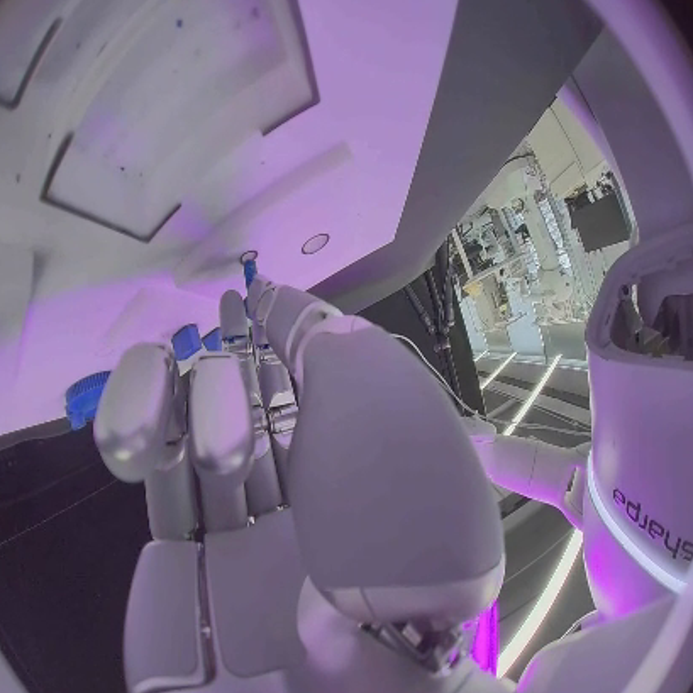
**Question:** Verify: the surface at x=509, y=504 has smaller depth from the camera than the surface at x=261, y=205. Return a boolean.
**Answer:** false

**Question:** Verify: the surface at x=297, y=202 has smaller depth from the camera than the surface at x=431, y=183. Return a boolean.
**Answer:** true

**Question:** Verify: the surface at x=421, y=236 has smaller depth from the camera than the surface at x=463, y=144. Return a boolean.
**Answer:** false

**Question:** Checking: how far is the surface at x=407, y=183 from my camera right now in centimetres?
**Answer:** The surface at x=407, y=183 sits about 15.8 cm away.

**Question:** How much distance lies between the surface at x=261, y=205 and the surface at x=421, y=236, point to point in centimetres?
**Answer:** It's about 25.6 cm.

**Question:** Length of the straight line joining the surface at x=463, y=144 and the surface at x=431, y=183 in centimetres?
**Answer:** About 4.1 cm apart.

